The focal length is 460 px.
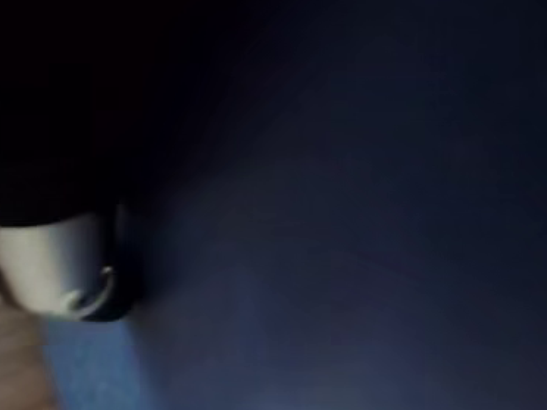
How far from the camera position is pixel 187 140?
0.070 metres

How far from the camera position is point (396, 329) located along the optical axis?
0.049 m

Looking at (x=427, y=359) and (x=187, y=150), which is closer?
(x=427, y=359)

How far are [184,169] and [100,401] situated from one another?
0.059 metres

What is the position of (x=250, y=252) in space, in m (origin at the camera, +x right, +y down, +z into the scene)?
(-0.003, 0.006, 0.063)

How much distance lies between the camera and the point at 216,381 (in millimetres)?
70

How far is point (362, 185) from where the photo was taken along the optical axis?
5.1 cm

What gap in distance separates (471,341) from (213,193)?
3.9 cm

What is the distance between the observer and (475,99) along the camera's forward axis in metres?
0.043

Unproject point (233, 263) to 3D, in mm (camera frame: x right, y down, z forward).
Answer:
(-6, 8, 65)

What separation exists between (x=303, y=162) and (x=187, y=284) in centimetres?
3.0

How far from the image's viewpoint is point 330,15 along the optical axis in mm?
53

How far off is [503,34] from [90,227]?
6.1cm

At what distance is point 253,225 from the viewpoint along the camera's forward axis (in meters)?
0.062

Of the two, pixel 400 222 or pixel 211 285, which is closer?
pixel 400 222

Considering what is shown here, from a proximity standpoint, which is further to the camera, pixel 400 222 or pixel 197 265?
pixel 197 265

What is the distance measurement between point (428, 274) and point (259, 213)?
24 mm

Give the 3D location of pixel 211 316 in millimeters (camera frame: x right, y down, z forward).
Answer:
(-9, 17, 70)

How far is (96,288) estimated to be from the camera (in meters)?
0.081

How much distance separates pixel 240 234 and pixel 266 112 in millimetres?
17

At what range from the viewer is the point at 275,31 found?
58mm
